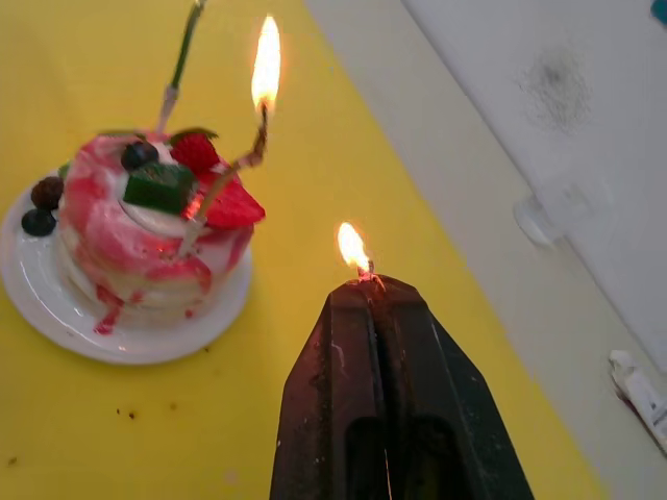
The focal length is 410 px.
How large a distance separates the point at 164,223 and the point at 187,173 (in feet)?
0.074

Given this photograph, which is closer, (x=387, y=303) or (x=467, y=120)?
(x=387, y=303)

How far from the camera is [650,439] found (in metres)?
0.441

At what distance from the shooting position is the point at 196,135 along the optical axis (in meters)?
0.177

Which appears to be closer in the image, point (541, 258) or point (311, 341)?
point (311, 341)

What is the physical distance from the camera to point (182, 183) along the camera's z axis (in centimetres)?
16.3

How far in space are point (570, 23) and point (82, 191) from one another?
23.33 inches

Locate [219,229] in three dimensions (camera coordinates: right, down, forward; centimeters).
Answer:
(-5.1, -0.7, 17.9)

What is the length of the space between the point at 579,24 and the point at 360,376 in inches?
24.14

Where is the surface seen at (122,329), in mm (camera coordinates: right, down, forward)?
(-100, 39, 191)

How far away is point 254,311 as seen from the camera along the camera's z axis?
0.247 metres

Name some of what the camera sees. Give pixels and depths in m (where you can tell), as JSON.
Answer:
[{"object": "strawberry", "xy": [213, 177]}, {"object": "match", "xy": [368, 274], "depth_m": 0.094}]

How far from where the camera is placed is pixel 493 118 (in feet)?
1.990

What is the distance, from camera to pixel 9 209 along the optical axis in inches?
7.65

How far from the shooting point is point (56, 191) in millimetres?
198

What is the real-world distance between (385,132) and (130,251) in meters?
0.328

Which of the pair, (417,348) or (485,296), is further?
(485,296)

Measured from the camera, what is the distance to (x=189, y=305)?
0.194m
